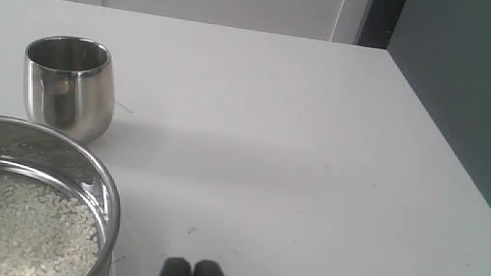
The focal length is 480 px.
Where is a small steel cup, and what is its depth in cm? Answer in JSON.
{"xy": [63, 60], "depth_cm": 42.4}
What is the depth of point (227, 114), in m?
0.510
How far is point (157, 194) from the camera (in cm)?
38.8
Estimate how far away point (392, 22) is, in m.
1.009
